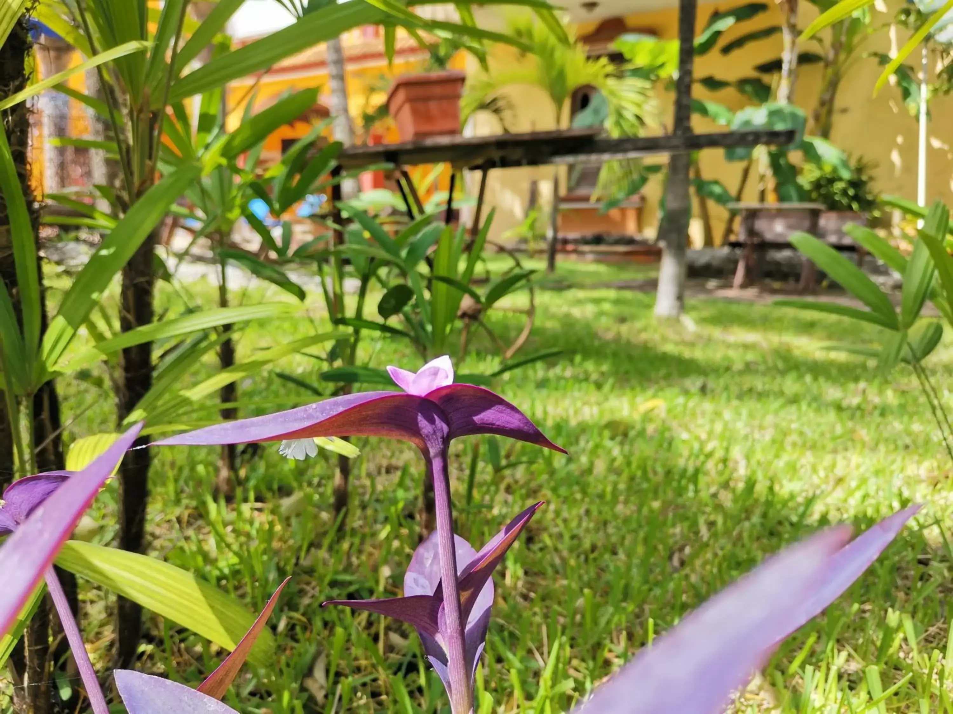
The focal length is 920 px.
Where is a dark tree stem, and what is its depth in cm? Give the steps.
Pixel: (134, 458)
Edges: (123, 667), (153, 229)
Apparent span = sqrt((153 - 123)**2 + (667 - 229)**2) = 439 px
Actual span ~ 56.5 cm
Distance = focal length * actual span / apparent span = 920 * 56.5 / 439 = 118.4 cm
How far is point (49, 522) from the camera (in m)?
0.66
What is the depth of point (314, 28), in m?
1.13
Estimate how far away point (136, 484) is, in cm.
118.5
